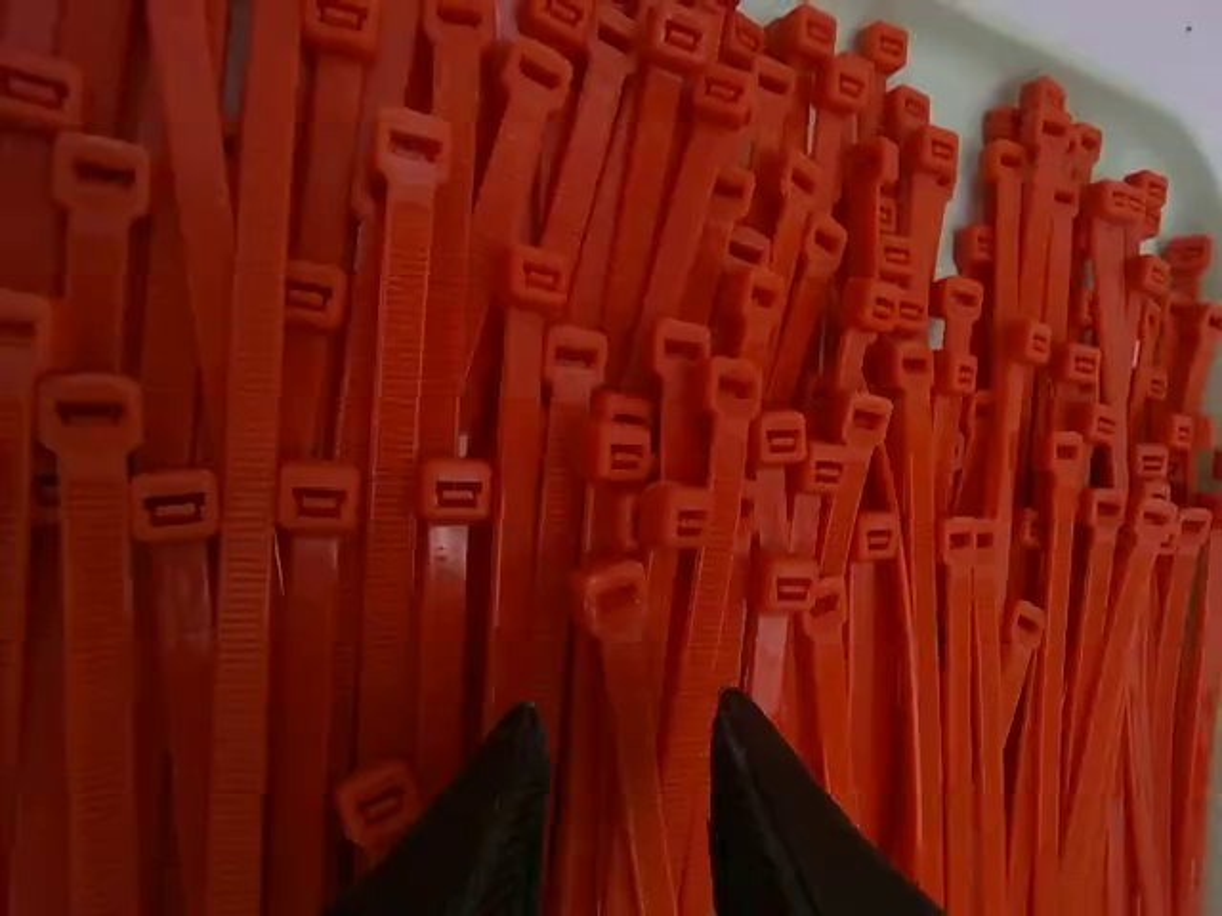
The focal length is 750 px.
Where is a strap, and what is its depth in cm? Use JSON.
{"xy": [409, 142], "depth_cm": 9.4}
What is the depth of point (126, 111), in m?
0.09
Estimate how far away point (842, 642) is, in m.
0.13
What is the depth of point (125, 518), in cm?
8.2
